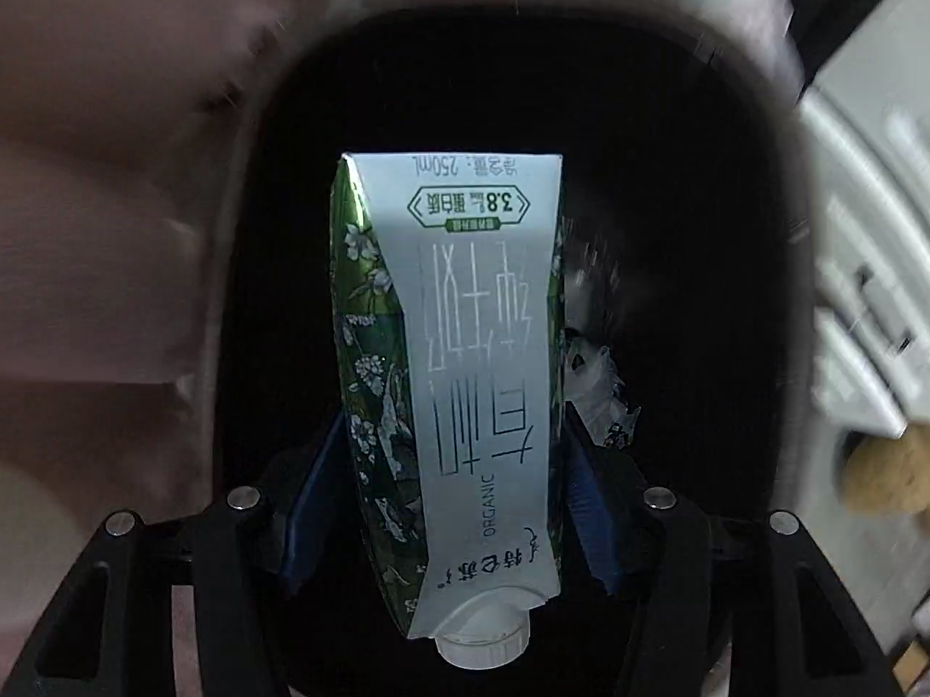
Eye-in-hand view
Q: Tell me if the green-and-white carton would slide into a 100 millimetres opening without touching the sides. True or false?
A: true
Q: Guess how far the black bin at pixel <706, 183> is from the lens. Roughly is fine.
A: Around 177 millimetres.
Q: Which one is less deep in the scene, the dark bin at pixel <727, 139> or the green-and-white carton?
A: The green-and-white carton is nearer.
